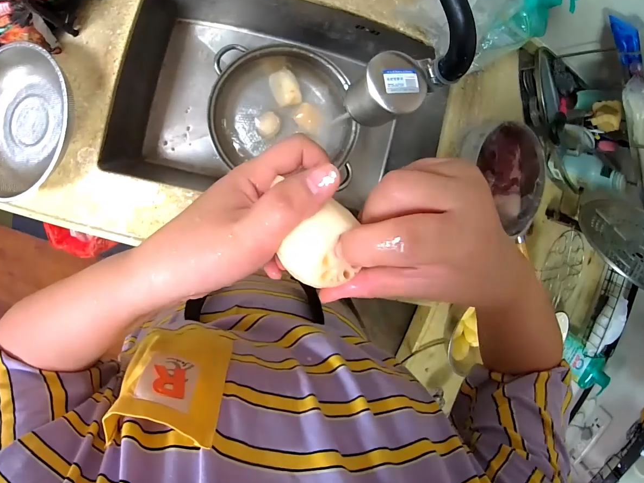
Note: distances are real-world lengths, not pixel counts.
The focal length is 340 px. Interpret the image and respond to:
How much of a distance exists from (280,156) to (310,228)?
6.1cm

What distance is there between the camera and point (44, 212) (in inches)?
16.88

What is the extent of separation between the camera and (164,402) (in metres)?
0.179

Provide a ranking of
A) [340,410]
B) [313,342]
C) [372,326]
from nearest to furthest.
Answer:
1. [340,410]
2. [313,342]
3. [372,326]

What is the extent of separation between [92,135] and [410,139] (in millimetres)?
622

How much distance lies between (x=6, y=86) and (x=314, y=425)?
0.648 metres

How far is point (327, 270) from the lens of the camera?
0.581 feet

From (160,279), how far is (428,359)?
0.641 meters

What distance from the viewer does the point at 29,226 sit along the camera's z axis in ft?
4.435

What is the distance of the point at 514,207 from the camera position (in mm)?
565

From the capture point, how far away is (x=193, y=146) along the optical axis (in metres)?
0.682

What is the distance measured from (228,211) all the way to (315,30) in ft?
1.857

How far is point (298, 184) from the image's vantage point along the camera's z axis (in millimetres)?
156

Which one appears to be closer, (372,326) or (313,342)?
(313,342)

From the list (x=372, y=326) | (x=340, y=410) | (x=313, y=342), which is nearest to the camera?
(x=340, y=410)

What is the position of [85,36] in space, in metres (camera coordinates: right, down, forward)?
(-0.366, -0.336, 0.367)

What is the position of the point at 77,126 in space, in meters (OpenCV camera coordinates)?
(-0.381, -0.184, 0.407)

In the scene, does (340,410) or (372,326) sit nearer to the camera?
(340,410)

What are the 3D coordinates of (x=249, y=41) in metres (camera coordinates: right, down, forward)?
(-0.146, -0.446, 0.641)

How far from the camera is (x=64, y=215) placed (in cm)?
44.3

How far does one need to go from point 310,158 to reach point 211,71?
575 millimetres

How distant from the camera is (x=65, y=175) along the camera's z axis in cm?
42.6
